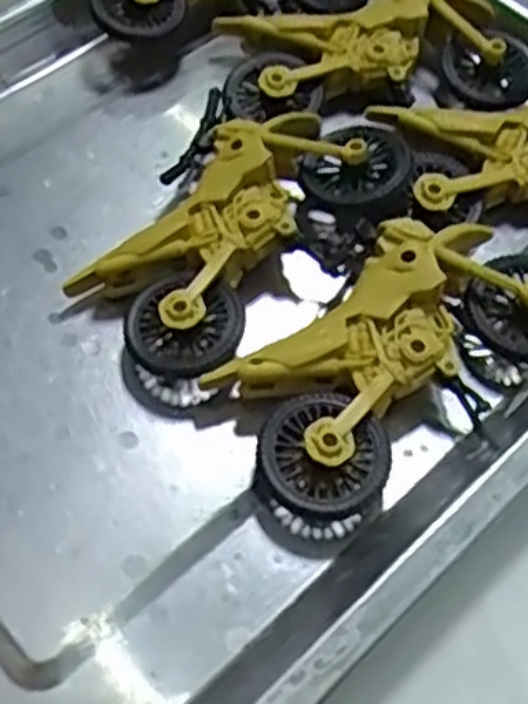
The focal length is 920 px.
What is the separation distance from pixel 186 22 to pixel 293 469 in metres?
0.20

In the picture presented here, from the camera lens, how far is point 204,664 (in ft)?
0.82

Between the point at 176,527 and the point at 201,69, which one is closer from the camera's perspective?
the point at 176,527

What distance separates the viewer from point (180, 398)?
0.949 feet

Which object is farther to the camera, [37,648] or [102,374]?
[102,374]

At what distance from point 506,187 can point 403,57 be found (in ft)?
0.22

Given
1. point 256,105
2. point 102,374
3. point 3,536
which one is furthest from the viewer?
point 256,105

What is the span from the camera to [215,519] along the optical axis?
0.894ft

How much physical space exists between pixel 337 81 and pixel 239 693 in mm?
227

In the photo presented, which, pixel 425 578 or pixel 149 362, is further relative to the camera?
pixel 149 362

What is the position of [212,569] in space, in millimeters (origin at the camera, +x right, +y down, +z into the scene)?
(-15, 62, 264)

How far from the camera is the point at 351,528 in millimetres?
280

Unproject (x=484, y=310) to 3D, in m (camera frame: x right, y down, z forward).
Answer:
(0.072, -0.014, 0.302)

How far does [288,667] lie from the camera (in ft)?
0.77

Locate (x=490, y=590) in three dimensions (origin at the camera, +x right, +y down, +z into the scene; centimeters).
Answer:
(6.4, 6.7, 26.9)

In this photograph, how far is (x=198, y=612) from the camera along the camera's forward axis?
0.843ft

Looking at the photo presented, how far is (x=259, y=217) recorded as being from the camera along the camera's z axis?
0.30 metres

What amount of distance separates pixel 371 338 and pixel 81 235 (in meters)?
0.11

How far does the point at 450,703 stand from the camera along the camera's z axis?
0.25m

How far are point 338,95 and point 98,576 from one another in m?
0.20

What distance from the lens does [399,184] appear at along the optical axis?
0.31 metres

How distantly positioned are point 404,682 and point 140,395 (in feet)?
0.37

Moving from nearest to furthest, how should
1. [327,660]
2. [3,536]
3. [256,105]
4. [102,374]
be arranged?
1. [327,660]
2. [3,536]
3. [102,374]
4. [256,105]
